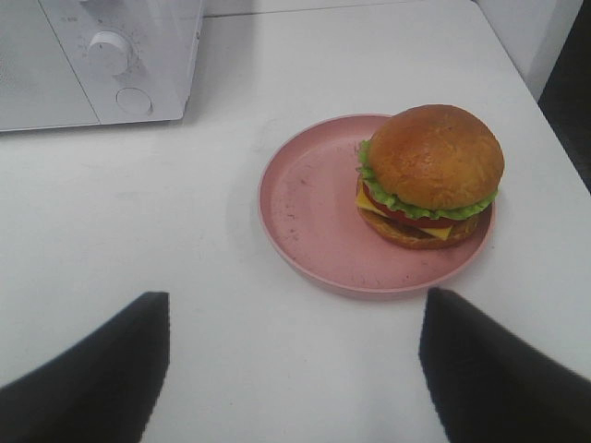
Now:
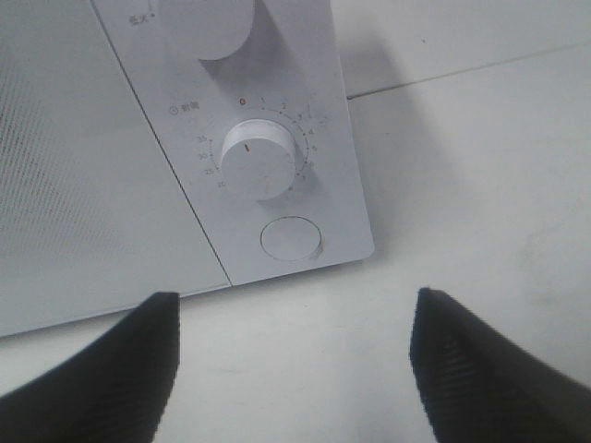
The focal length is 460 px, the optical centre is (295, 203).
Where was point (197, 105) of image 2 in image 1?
[76, 19]
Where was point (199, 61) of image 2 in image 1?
out of view
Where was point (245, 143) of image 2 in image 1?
[100, 44]
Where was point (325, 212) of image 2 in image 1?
[151, 88]
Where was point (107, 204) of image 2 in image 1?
[26, 64]
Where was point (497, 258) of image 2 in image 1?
[249, 129]
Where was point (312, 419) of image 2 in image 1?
[130, 188]
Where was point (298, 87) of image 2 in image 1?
[130, 19]
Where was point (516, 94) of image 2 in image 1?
[314, 35]
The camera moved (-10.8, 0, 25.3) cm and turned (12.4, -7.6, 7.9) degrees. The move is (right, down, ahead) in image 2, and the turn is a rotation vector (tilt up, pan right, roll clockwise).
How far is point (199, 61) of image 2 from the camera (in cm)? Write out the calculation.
Match in image 1: out of view, so can't triangulate
Estimated depth ≈ 20.4 cm
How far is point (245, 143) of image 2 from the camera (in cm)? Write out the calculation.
Match in image 1: (100, 44)
Lens distortion: small
With the camera's turn undone = (100, 44) rotated by (-12.4, 7.6, -7.9) degrees = (164, 175)
Disparity in x = 164 − 245 = -81 px
Pixels from centre = 164 − 295 = -131 px
Depth = (focal length × move right − pixels from centre × move ahead) ÷ disparity = (460 × (-10.8) − (-131) × 25.3) ÷ (-81) = (-4968 − (-3314.3)) ÷ (-81) = -1653.7 ÷ (-81) = 20.4 cm
